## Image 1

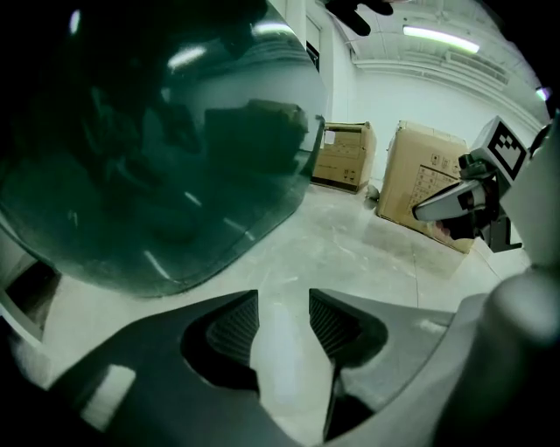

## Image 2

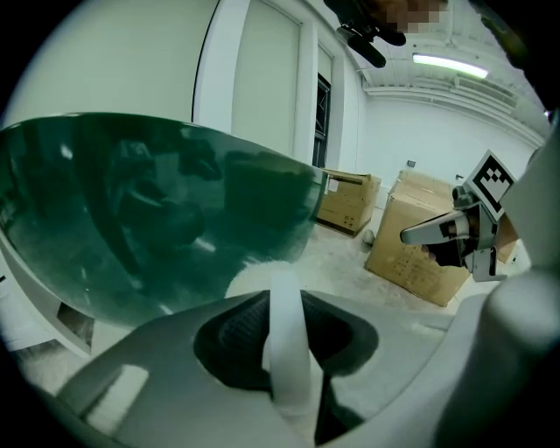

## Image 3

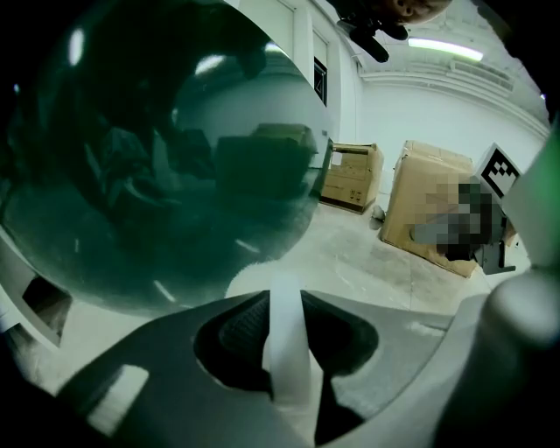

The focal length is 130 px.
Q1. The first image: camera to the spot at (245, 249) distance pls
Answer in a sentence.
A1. Judging by eye, the spot at (245, 249) is 331 mm from the camera.

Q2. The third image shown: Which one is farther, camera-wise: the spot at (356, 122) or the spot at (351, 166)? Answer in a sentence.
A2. When the spot at (356, 122) and the spot at (351, 166) are compared by camera distance, the farther is the spot at (356, 122).

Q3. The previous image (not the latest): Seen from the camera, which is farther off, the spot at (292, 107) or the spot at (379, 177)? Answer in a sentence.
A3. Seen from the camera, of the spot at (292, 107) and the spot at (379, 177) the further one is the spot at (379, 177).

